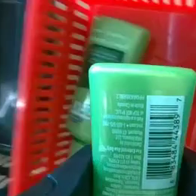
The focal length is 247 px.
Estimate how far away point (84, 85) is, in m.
0.161
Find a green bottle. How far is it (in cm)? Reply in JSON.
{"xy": [136, 150], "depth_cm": 7.6}
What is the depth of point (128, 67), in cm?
7.4
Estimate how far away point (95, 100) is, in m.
0.078
